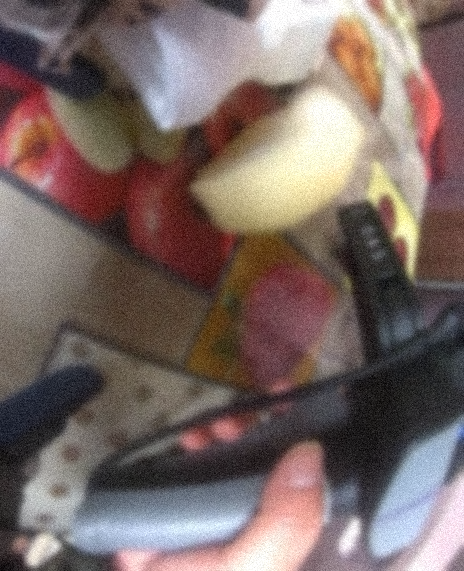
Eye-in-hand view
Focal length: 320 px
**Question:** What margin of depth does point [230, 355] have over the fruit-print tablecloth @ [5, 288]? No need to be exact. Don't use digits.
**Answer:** Sixty-eight millimetres

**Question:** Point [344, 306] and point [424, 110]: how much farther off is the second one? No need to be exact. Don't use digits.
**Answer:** One hundred twenty-five millimetres

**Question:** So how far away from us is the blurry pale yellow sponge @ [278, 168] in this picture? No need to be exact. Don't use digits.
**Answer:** Ninety-nine millimetres

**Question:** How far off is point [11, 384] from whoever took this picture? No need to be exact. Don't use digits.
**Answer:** Ninety-two millimetres

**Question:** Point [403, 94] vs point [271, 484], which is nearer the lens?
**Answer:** Point [271, 484]

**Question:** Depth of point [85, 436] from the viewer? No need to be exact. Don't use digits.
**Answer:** One hundred thirteen millimetres

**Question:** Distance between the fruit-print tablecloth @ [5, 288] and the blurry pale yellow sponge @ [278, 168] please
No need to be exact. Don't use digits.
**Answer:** One hundred millimetres

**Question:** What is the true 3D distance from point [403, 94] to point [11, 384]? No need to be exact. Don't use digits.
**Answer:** Four hundred thirty millimetres

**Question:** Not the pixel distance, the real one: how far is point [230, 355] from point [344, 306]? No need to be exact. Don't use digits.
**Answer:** One hundred five millimetres

